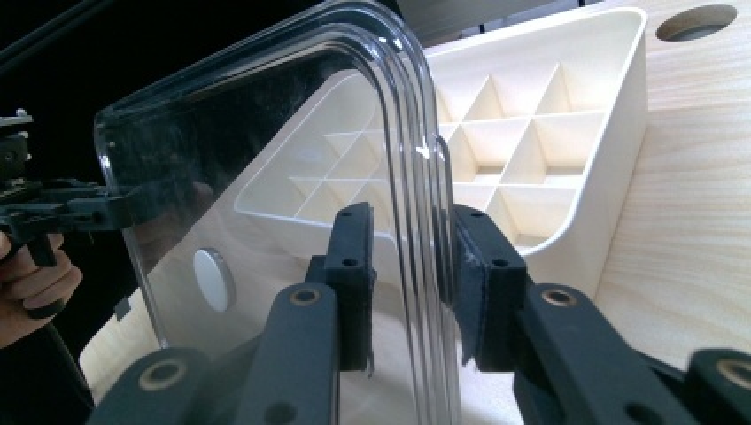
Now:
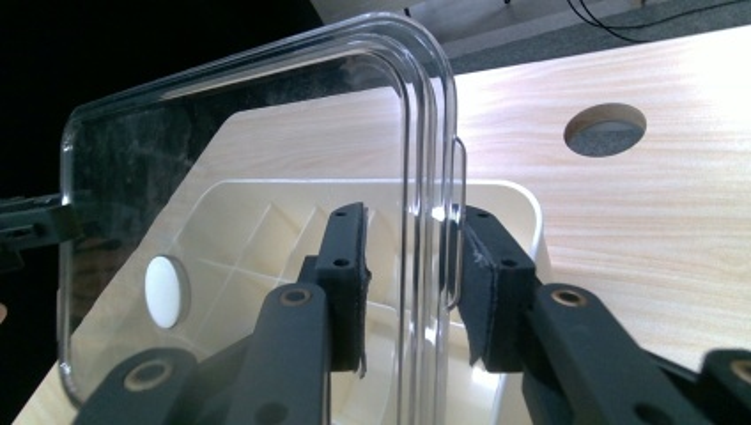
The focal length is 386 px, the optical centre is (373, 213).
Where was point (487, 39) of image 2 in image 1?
hidden
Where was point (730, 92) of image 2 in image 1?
out of view
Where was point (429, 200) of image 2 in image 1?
moved
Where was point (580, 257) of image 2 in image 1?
[669, 102]
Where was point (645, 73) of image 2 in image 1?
out of view
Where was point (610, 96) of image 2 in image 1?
[702, 2]
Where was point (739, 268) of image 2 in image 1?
out of view
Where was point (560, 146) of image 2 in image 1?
[652, 41]
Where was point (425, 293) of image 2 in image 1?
moved
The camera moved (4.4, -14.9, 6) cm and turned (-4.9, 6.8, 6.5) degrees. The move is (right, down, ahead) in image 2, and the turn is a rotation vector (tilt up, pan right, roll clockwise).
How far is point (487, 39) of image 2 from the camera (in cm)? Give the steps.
Same point in image 1: hidden, so can't triangulate
Estimated depth: about 147.8 cm
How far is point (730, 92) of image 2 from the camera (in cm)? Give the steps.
Same point in image 1: out of view, so can't triangulate
Estimated depth: about 23.0 cm
